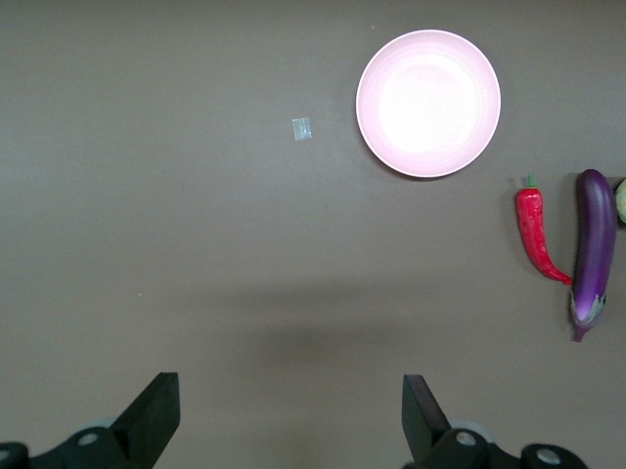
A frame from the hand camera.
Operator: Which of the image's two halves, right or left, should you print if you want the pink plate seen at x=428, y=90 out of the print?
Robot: left
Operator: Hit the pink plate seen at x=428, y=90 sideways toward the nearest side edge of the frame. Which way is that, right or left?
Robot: right
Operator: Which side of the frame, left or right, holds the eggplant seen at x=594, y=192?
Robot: right
